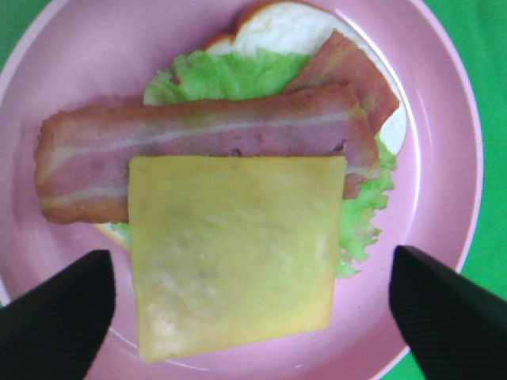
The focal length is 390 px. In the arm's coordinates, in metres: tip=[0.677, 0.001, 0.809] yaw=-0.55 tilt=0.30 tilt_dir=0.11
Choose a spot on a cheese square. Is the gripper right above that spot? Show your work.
Cheese square: pixel (234, 233)
Spot straight below the gripper: (235, 247)
Error right in the picture ≈ 0.000 m
Error up in the picture ≈ 0.006 m
Picture right, in the arm's axes = (cos(yaw), sin(yaw)) = (cos(-0.55), sin(-0.55)) = (0.853, -0.523)
Picture up, in the arm's axes = (-sin(yaw), cos(yaw)) = (0.523, 0.853)
Move = error right · picture right + error up · picture up = 0.000 · (0.853, -0.523) + 0.006 · (0.523, 0.853) = (0.003, 0.005) m
Target = tip + move = (0.677, 0.001) + (0.003, 0.005) = (0.680, 0.006) m
Distance to move = √(0.003² + 0.005²) = 0.006 m
Lined up (within 0.02 m)? 0.006 < 0.02, so yes
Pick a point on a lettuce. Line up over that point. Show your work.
Lettuce: pixel (198, 75)
Spot straight below the gripper: (235, 247)
Error right in the picture ≈ -0.010 m
Error up in the picture ≈ 0.063 m
Picture right, in the arm's axes = (cos(yaw), sin(yaw)) = (cos(-0.55), sin(-0.55)) = (0.853, -0.523)
Picture up, in the arm's axes = (-sin(yaw), cos(yaw)) = (0.523, 0.853)
Move = error right · picture right + error up · picture up = -0.010 · (0.853, -0.523) + 0.063 · (0.523, 0.853) = (0.024, 0.059) m
Target = tip + move = (0.677, 0.001) + (0.024, 0.059) = (0.701, 0.060) m
Distance to move = √(0.024² + 0.059²) = 0.064 m
Lined up to begin with (within 0.02 m)? 0.064 ≥ 0.02, so no
